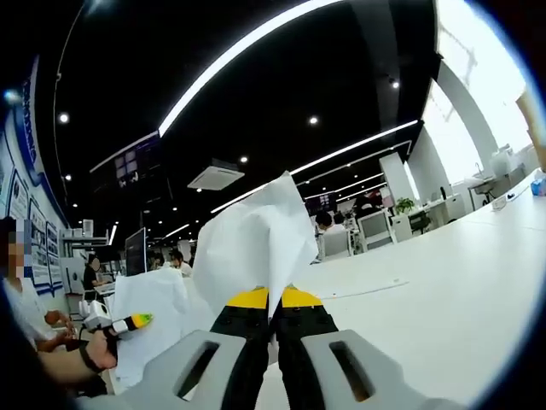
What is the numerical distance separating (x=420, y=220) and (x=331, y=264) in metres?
3.339

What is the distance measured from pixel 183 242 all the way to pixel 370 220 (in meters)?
5.632

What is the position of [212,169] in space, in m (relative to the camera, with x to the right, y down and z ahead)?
(-1.140, -0.702, 3.153)

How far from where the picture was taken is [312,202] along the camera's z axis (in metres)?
3.171

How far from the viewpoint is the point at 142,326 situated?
9.14 inches

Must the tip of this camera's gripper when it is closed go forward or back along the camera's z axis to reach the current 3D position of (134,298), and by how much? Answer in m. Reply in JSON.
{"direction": "forward", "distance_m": 0.156}

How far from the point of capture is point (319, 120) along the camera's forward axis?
10.033ft

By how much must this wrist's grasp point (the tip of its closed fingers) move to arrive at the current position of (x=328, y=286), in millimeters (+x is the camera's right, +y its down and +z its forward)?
(186, 231, 456)

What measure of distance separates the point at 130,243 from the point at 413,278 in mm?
1210

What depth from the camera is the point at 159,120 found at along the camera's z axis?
2.007 m

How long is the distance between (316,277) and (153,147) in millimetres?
1000

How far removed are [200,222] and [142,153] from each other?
5341mm

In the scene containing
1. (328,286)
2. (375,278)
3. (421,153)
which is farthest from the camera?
(421,153)

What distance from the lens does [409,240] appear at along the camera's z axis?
2.512ft

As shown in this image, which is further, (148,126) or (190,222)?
(190,222)

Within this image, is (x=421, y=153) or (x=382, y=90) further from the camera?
(x=421, y=153)

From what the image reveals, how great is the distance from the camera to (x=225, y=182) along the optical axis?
386.2 cm

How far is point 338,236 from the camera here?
229.5 centimetres

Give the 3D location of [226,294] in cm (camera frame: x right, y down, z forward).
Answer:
(-4.5, 8.3, 15.3)

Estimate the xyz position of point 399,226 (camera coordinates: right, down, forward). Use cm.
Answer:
(208.2, 32.0, 241.8)

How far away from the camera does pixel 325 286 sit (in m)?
0.597

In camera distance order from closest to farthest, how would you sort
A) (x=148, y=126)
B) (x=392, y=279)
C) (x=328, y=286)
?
(x=392, y=279)
(x=328, y=286)
(x=148, y=126)

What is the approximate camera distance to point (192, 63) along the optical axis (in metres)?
1.404

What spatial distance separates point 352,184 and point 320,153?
237.1 cm

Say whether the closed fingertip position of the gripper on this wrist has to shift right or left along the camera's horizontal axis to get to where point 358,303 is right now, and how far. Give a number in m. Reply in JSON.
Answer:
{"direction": "right", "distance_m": 0.201}

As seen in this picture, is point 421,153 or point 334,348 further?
point 421,153

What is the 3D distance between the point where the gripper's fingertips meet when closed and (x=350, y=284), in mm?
513
